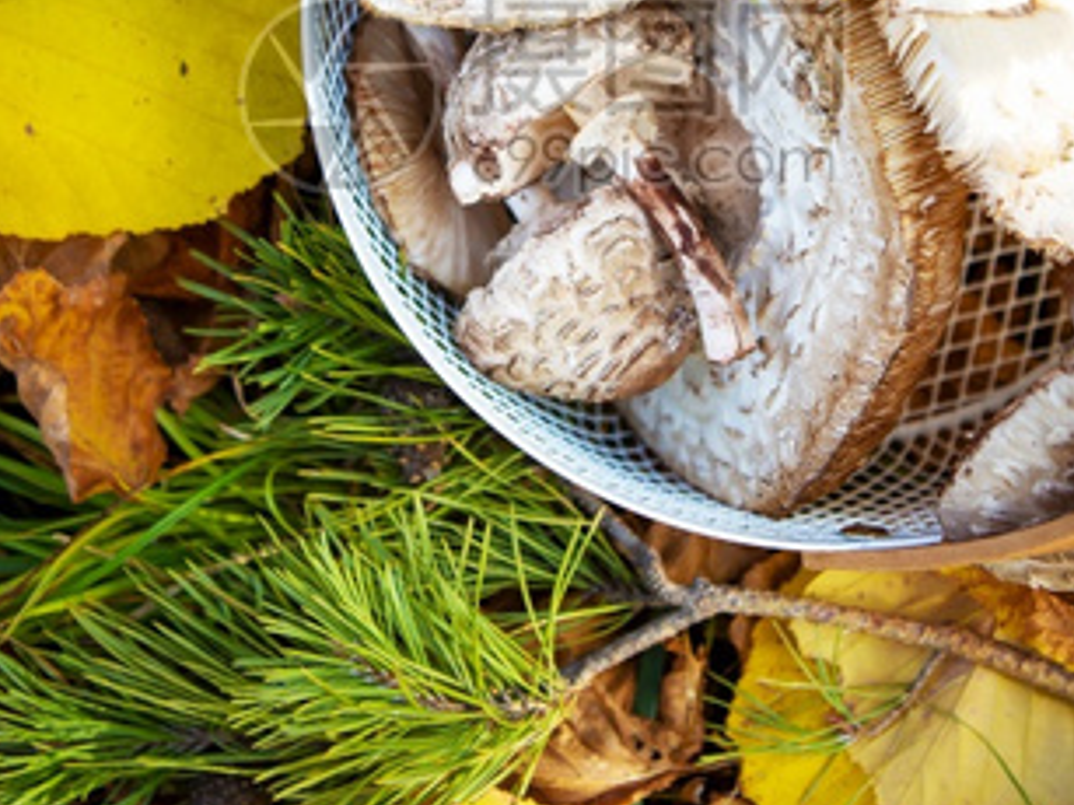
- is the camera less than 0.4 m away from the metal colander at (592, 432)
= no
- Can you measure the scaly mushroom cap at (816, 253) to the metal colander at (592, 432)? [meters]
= 0.097
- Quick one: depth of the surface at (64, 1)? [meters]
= 0.603
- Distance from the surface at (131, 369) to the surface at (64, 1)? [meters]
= 0.095
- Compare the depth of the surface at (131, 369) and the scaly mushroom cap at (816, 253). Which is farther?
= surface at (131, 369)
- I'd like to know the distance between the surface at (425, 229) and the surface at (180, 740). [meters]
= 0.149
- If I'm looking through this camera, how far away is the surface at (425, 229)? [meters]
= 0.587
